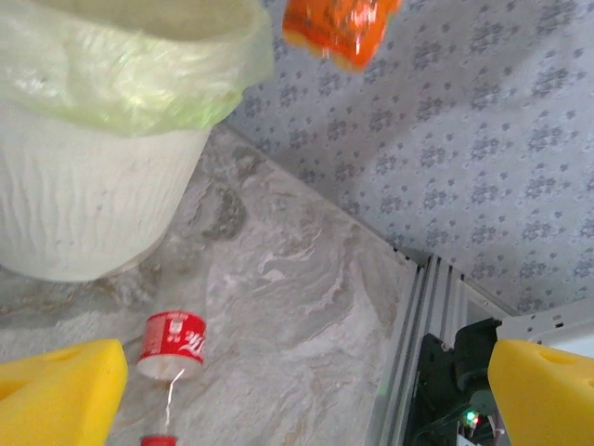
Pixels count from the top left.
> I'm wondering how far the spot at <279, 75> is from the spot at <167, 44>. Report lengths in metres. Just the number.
0.508
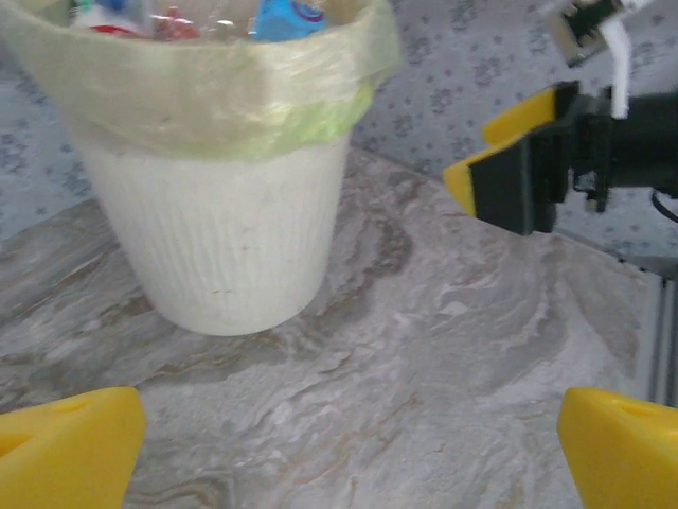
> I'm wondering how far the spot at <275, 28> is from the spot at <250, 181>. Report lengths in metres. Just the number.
0.112
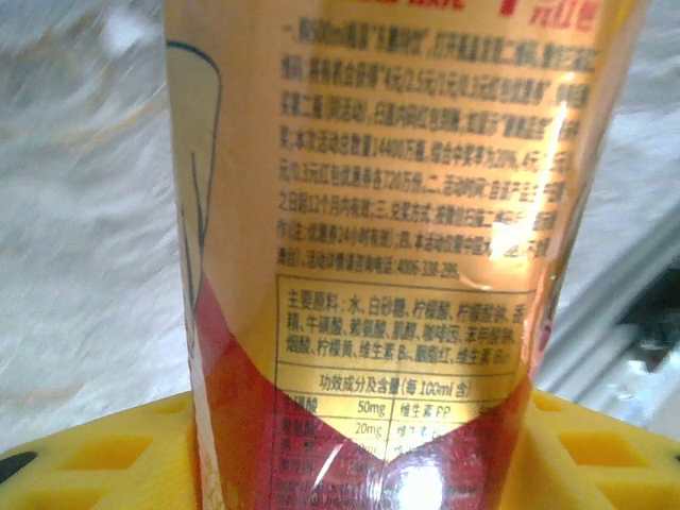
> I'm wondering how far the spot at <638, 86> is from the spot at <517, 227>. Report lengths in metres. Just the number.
0.389
